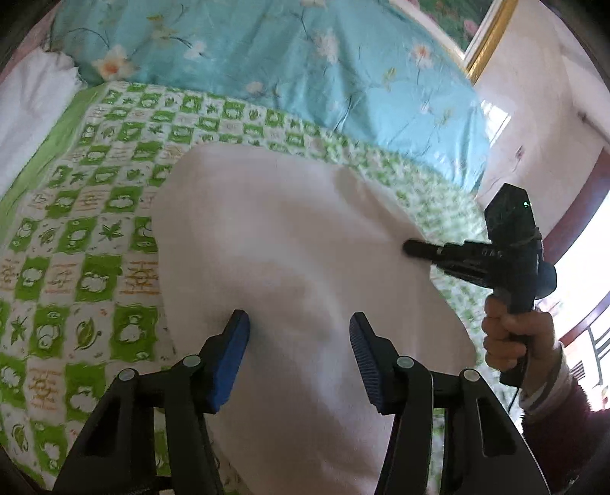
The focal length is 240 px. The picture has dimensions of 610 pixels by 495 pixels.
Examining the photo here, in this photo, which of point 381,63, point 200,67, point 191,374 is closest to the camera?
point 191,374

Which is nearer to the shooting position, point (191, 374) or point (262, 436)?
point (191, 374)

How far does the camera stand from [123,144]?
0.237m

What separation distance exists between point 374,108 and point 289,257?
0.497m

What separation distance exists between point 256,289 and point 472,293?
1.410 feet

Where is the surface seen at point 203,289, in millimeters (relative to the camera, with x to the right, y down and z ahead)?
(-60, 20, 135)

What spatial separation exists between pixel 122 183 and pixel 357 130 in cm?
50.7

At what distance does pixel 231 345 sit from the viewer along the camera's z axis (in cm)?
9.2

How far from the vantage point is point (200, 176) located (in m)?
0.174

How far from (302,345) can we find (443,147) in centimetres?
79.1

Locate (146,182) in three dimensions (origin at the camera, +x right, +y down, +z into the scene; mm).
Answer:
(-184, -89, 228)

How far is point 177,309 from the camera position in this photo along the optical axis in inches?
5.17

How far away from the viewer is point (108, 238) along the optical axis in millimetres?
170

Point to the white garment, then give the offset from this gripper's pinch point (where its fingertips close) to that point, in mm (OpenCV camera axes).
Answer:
(289,243), offset (-8, -44, 48)

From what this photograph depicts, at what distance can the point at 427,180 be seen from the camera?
0.598 meters

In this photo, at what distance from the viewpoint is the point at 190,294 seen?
0.134m

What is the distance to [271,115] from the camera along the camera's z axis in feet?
1.326

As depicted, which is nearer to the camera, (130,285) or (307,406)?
(307,406)
